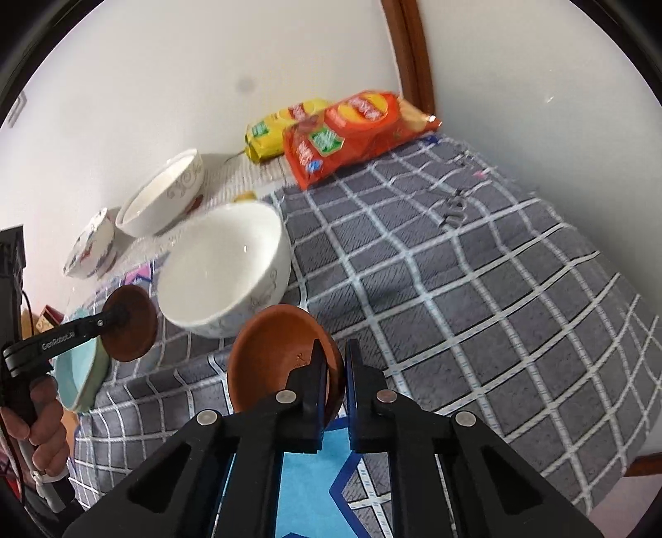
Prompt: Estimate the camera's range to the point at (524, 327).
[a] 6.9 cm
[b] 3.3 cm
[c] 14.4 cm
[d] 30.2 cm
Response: c

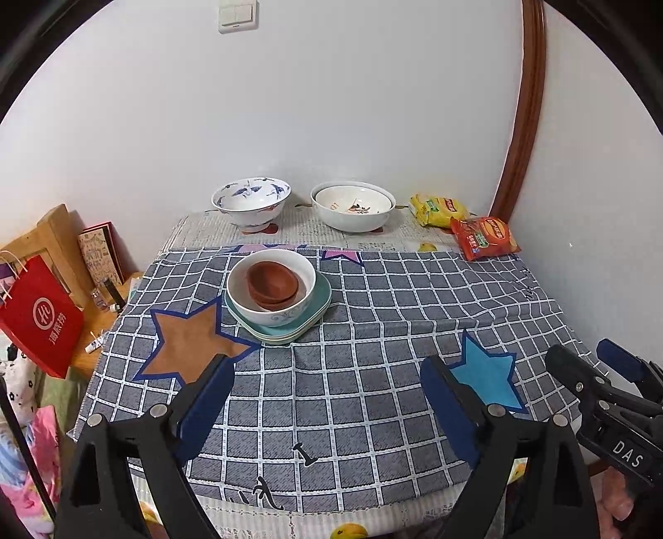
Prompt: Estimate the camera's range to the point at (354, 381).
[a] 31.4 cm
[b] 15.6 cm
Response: a

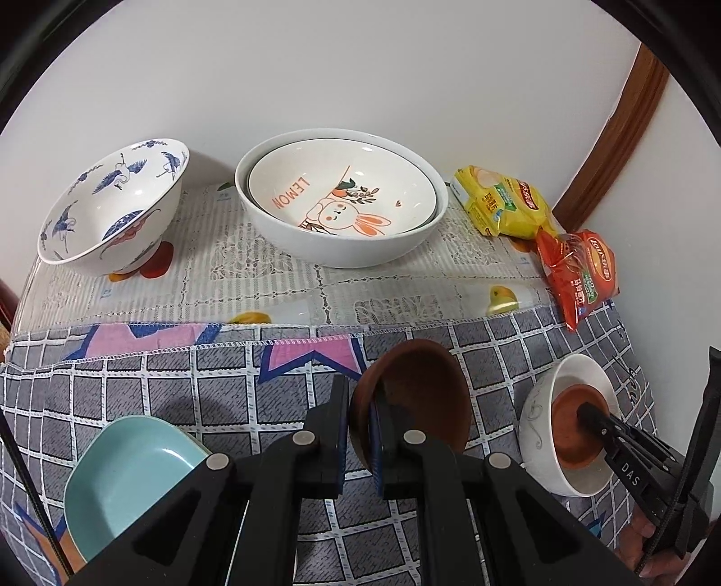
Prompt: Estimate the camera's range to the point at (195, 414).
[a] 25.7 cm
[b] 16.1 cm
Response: b

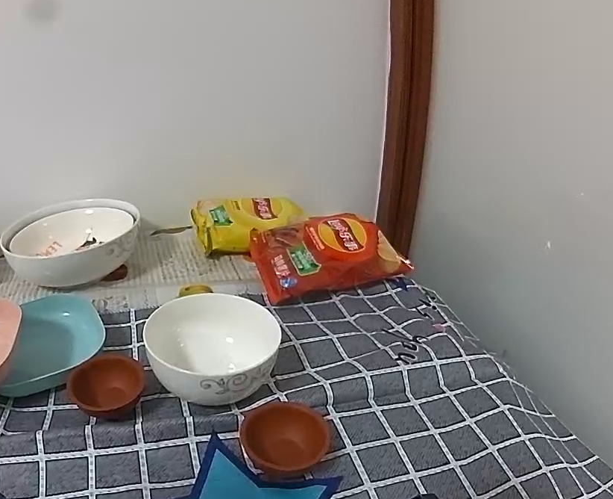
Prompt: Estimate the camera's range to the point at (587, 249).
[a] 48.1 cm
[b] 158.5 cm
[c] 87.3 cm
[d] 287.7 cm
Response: a

